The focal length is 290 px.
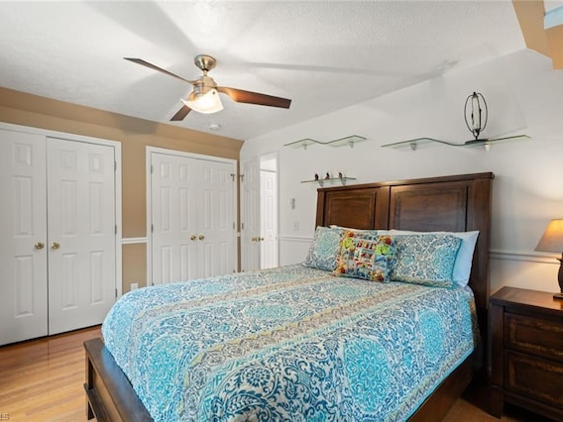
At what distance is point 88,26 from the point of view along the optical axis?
1883mm

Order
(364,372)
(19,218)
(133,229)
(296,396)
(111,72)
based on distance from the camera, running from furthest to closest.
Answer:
(133,229)
(19,218)
(111,72)
(364,372)
(296,396)

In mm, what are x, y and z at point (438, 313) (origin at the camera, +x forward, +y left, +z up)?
(1631, -886, -578)

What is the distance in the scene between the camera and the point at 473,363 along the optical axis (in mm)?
2047

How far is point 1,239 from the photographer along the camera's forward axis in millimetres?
2854

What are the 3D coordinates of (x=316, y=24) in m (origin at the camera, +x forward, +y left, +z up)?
(1.87, -0.23, 1.20)

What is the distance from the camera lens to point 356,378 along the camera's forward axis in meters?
1.05

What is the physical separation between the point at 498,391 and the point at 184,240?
12.0 ft

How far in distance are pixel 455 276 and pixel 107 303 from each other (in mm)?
3653

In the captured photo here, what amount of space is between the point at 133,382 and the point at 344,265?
155 cm

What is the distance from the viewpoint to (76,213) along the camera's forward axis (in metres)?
3.28

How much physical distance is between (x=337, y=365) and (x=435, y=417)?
100 centimetres

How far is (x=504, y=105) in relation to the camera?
2.24 metres

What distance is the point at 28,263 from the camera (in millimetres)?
2989

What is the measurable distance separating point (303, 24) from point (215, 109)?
90cm

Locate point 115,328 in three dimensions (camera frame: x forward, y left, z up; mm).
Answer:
(1667, 949, -671)

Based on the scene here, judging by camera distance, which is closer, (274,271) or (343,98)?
(274,271)

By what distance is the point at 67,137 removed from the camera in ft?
10.6

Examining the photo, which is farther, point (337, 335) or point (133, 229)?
point (133, 229)

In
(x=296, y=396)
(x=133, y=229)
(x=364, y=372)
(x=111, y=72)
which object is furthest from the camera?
(x=133, y=229)

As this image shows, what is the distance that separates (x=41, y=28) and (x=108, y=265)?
8.14 feet

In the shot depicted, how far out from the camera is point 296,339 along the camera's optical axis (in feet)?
3.71

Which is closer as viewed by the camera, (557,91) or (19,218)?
(557,91)
